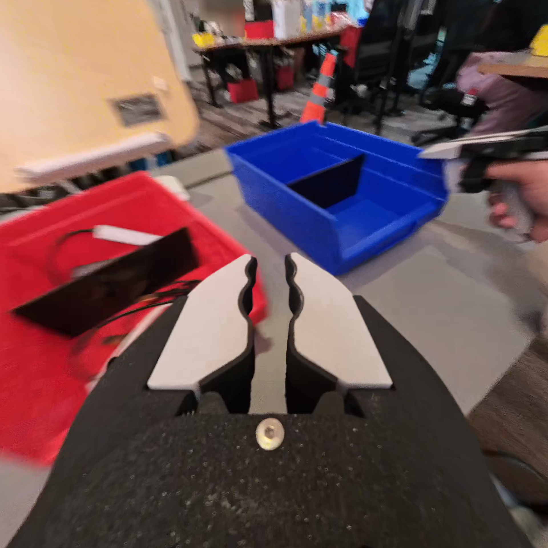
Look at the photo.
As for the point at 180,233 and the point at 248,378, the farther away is the point at 180,233.
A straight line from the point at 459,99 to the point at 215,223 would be 208 cm long.
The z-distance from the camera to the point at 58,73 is 33 cm.
